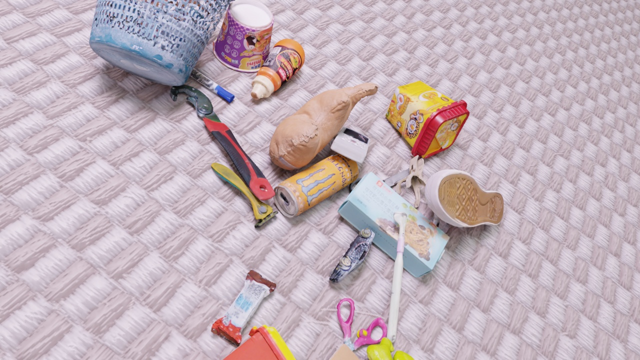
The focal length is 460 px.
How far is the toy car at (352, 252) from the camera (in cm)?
69.5
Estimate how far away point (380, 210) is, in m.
0.716
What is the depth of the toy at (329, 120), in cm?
77.3
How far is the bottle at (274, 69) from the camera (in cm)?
86.0
